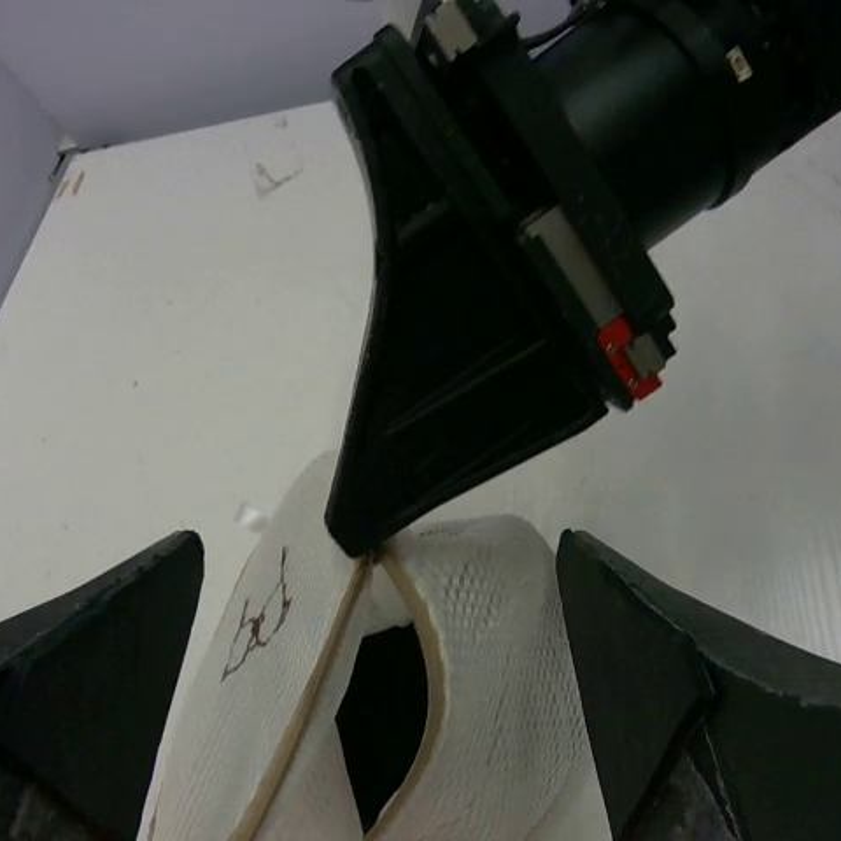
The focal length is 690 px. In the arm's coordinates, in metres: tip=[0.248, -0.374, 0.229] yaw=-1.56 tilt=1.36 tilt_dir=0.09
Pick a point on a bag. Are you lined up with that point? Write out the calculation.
Bag: pixel (475, 591)
Spot straight below the gripper: (463, 602)
Offset right in the picture ~ 0.002 m
Offset up in the picture ~ 0.005 m
Picture right, in the arm's axes = (cos(yaw), sin(yaw)) = (cos(-1.56), sin(-1.56)) = (0.011, -1.000)
Picture up, in the arm's axes = (-sin(yaw), cos(yaw)) = (1.000, 0.011)
Move = offset right * picture right + offset up * picture up = 0.002 * (0.011, -1.000) + 0.005 * (1.000, 0.011) = (0.005, -0.002) m
Target = tip + move = (0.248, -0.374) + (0.005, -0.002) = (0.253, -0.376) m
Distance to move = sqrt(0.005**2 + (-0.002)**2) = 0.005 m
Lined up (within 0.02 m)? 0.005 < 0.02, so yes
